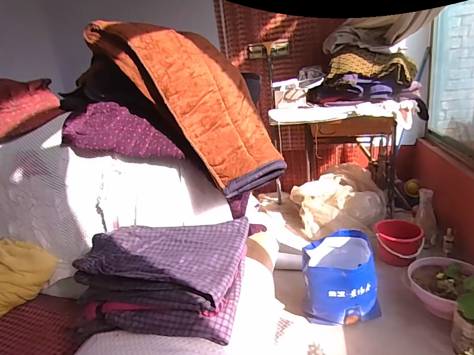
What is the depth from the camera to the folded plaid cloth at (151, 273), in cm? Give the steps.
Opposite edges: (73, 277), (242, 277)
Actual size parallel to the image plane ≈ 33.9 cm
Size in pixels = 242 − 73 = 169 px
Focal length ≈ 310 px
Depth = focal length × actual size / size in pixels = 310 × 33.9 / 169 = 62.2 cm
